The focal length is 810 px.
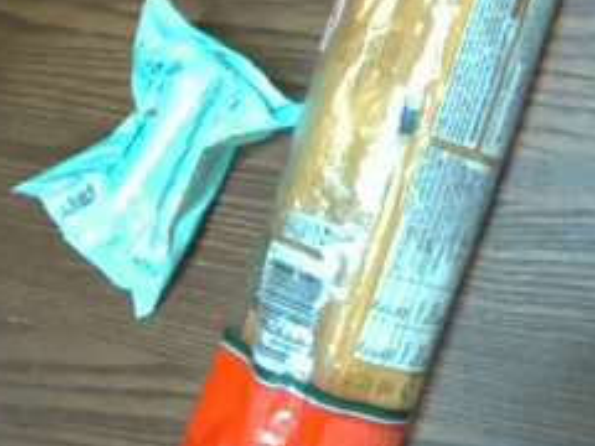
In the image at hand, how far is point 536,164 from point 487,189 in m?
0.026

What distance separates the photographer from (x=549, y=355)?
0.308 metres

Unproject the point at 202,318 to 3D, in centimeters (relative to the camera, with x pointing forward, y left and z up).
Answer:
(36.4, 4.3, -4.2)

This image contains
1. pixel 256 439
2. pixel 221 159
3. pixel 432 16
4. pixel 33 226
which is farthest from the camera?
pixel 33 226

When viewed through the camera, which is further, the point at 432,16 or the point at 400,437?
the point at 400,437

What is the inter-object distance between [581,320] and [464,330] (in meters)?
0.043

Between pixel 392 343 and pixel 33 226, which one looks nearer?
pixel 392 343

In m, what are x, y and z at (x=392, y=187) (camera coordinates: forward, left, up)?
(0.285, -0.034, 0.013)

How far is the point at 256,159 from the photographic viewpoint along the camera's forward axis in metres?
0.355

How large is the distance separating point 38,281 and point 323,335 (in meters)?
0.176

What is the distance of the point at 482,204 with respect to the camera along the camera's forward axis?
0.300 metres

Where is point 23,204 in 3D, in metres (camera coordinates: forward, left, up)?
(0.405, 0.139, 0.010)

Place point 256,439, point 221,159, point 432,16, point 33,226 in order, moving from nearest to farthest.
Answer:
point 432,16 → point 256,439 → point 221,159 → point 33,226

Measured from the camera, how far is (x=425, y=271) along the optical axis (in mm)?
292

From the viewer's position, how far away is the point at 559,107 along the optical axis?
30.6cm

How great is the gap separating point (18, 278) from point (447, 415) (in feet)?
0.724

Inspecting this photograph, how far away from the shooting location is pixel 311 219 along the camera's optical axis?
29.4 cm

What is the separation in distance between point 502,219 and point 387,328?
6.5cm

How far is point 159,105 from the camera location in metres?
0.329

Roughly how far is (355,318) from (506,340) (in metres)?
0.065

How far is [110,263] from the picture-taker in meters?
0.370

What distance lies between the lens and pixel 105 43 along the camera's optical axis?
38.7cm
